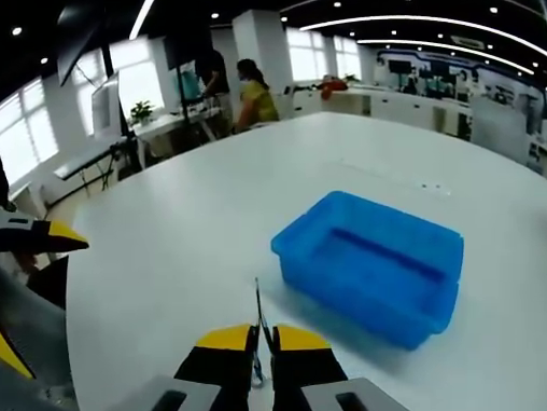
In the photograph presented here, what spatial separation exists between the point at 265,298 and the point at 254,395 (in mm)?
99

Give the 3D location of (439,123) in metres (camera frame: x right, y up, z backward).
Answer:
(2.067, 1.023, -2.118)

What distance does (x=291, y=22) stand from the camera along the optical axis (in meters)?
4.06

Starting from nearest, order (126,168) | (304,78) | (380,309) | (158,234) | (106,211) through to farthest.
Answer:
1. (380,309)
2. (158,234)
3. (106,211)
4. (126,168)
5. (304,78)

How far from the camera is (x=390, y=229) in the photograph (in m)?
0.23

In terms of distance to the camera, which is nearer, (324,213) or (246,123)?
(324,213)

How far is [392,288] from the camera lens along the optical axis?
19.7 cm

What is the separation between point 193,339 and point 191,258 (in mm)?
118

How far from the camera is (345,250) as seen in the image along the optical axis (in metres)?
0.25

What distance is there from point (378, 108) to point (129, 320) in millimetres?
2829

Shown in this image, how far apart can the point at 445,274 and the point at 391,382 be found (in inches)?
5.11

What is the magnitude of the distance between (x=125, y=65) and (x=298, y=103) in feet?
10.57

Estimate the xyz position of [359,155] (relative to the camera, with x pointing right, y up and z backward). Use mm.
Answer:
(207, 120, -511)

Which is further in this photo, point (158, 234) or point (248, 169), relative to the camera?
point (248, 169)

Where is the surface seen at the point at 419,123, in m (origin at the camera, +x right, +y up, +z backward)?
(1.587, 0.893, -1.975)

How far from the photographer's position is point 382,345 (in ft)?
0.49

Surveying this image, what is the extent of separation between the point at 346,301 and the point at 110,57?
3.407ft

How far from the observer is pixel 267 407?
0.389 feet

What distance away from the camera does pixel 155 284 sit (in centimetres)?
23.6

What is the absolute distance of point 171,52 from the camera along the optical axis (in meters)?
1.41

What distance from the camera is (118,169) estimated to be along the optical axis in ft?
5.96

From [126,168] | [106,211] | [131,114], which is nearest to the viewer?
[106,211]
